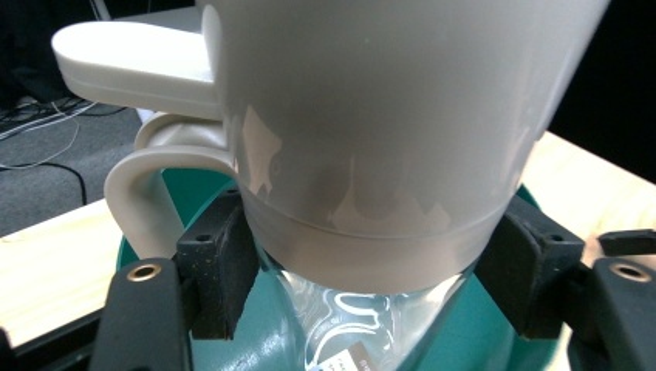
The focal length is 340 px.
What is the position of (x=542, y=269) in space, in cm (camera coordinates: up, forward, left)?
(-1.7, 6.6, -4.2)

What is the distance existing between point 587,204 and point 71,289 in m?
0.433

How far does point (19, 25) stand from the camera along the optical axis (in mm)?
1325

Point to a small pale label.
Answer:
(351, 357)

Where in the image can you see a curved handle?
[132,189]

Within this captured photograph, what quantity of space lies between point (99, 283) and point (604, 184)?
44.8 cm

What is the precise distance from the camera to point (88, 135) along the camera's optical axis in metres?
1.462

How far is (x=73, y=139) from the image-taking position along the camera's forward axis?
140.6 cm

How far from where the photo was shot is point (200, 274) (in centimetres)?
6.7

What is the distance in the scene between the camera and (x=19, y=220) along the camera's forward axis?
1.045 meters

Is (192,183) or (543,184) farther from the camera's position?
(543,184)

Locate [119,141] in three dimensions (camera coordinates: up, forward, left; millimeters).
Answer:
(200, 1497, 935)

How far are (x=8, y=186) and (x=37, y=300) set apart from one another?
123.3 centimetres

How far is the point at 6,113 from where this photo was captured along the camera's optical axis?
141.0cm

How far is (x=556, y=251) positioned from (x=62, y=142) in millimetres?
1739

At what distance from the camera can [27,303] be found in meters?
0.251

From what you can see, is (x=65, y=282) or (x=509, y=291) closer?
(x=509, y=291)

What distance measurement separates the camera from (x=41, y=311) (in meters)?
0.249

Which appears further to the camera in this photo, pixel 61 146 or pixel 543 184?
pixel 61 146
